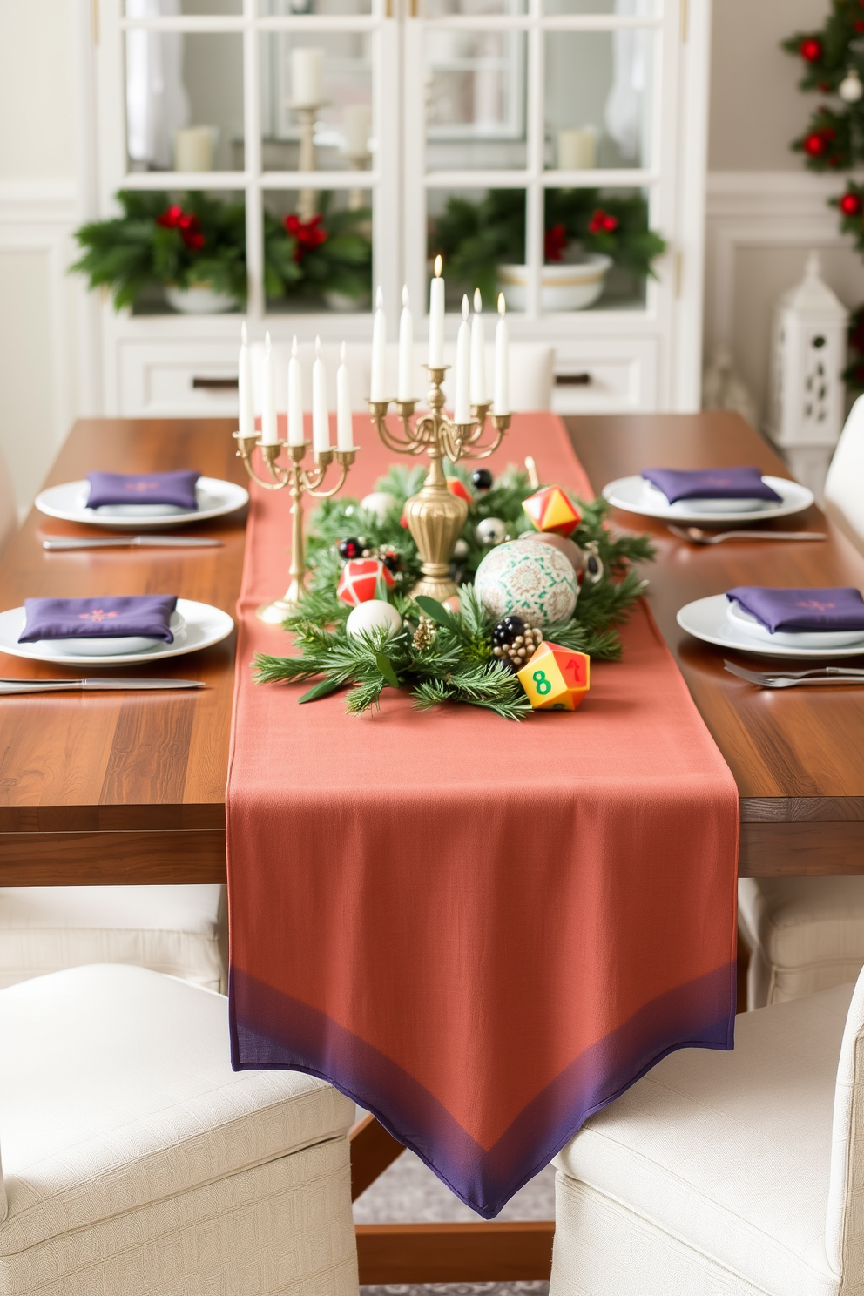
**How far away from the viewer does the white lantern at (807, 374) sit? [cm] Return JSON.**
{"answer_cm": 474.6}

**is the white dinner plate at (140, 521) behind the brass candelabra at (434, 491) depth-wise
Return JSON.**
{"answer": true}

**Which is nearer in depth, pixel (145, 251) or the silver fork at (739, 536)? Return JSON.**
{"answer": "silver fork at (739, 536)"}

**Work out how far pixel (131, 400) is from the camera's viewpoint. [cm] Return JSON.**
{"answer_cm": 448.3}

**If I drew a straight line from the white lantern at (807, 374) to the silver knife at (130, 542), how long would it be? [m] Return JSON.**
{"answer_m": 2.398}

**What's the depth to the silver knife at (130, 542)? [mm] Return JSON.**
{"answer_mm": 2711}

